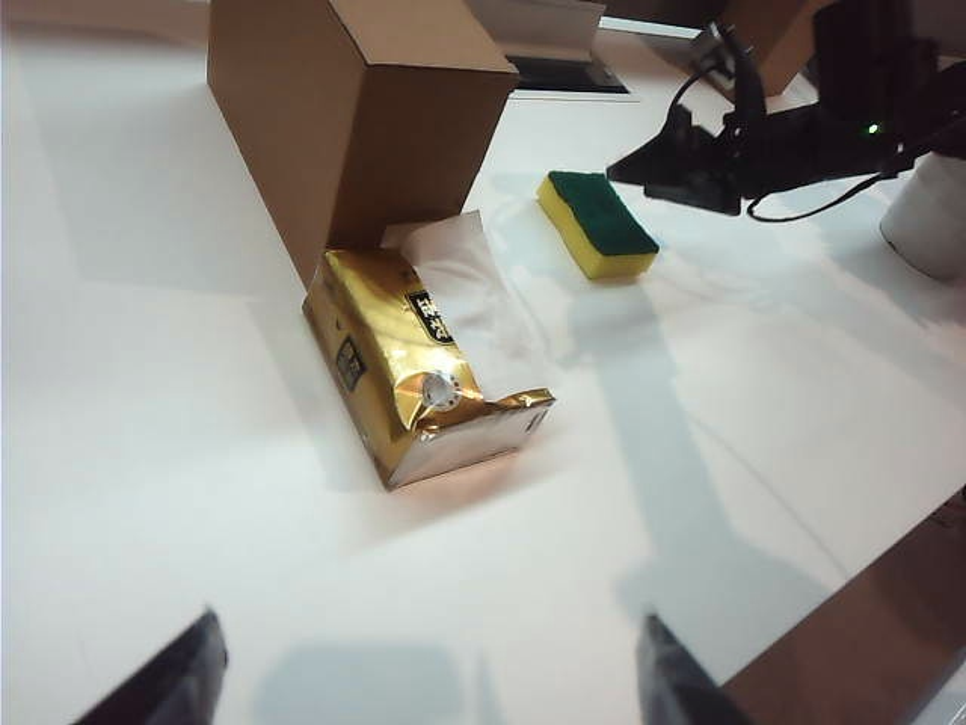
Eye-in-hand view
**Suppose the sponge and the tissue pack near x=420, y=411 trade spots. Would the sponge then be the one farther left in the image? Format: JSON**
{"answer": "yes"}

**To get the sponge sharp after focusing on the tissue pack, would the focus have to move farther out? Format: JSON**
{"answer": "yes"}

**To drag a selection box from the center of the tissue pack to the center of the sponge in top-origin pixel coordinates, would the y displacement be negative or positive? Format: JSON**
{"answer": "negative"}

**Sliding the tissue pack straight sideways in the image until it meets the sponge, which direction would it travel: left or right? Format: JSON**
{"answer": "right"}

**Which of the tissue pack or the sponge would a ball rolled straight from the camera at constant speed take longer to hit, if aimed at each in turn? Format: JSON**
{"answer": "the sponge"}

